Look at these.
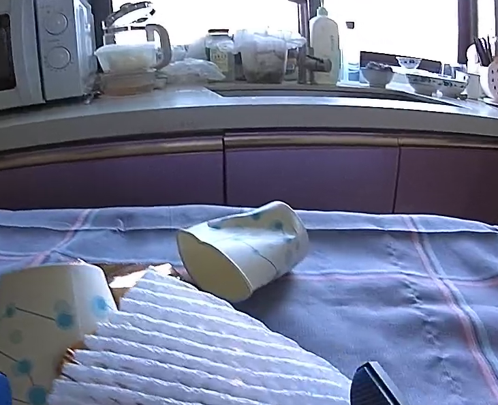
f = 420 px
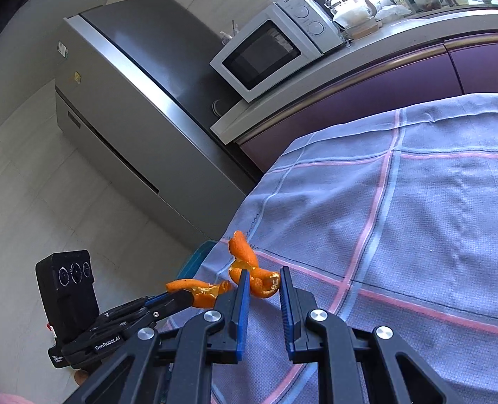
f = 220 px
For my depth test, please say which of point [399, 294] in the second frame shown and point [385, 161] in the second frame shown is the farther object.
Of point [399, 294] in the second frame shown and point [385, 161] in the second frame shown, the one sitting further away is point [385, 161] in the second frame shown.
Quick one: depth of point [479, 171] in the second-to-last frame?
Point [479, 171] in the second-to-last frame has a depth from the camera of 834 millimeters.
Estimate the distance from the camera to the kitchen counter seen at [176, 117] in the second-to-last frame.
In camera coordinates, the kitchen counter seen at [176, 117] in the second-to-last frame has a depth of 661 millimeters.
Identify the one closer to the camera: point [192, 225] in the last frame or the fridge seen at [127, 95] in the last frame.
Comparing point [192, 225] in the last frame with the fridge seen at [127, 95] in the last frame, the nearer to the camera is the fridge seen at [127, 95] in the last frame.
